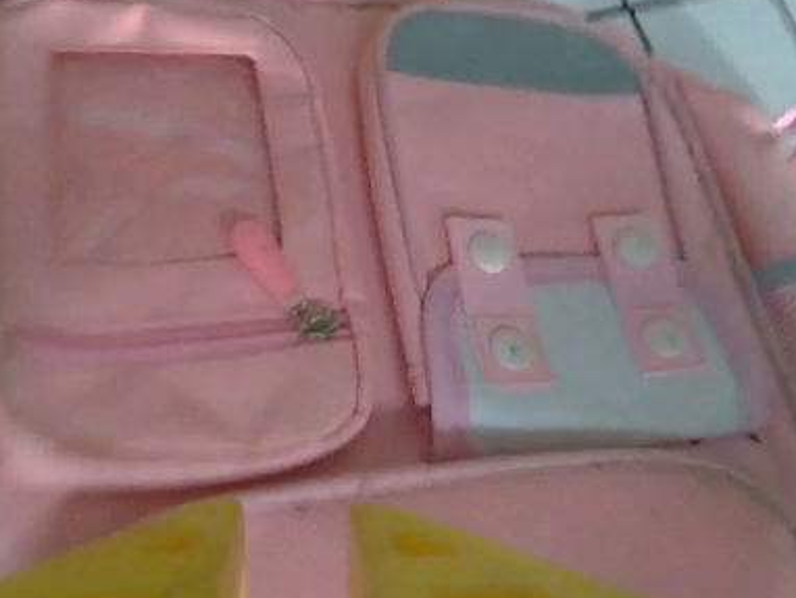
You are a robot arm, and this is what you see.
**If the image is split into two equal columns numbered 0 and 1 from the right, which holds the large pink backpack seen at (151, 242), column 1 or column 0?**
column 1

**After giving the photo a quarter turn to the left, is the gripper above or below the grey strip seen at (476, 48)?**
below

